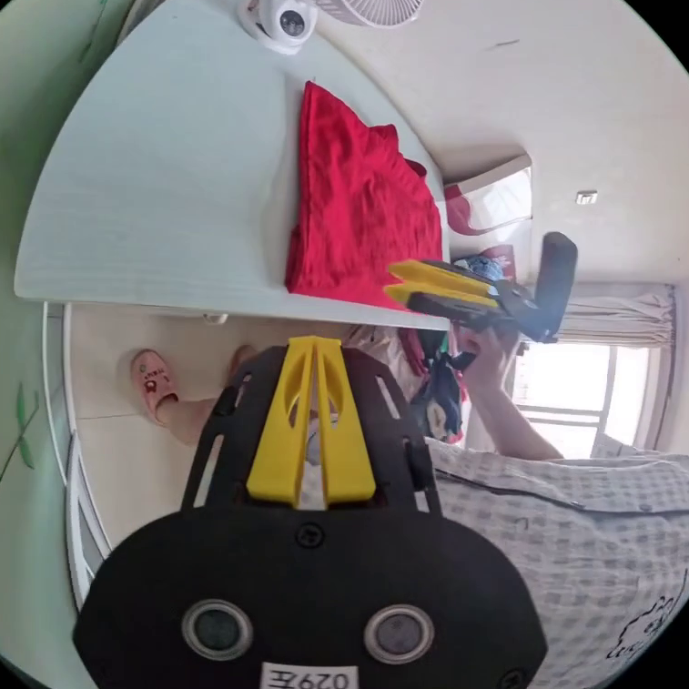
i need the depth for the surface at (353, 132)
I need it in inches.
Answer: ~12.6 inches
i need the depth for the surface at (268, 490)
I need it in inches.
Answer: ~2.4 inches
i need the depth for the surface at (106, 295)
I need it in inches.
Answer: ~5.3 inches
i need the depth for the surface at (142, 410)
I need it in inches.
Answer: ~23.6 inches
i need the depth for the surface at (292, 567)
I need it in inches.
Answer: ~1.6 inches
i need the depth for the surface at (208, 196)
I need it in inches.
Answer: ~7.5 inches
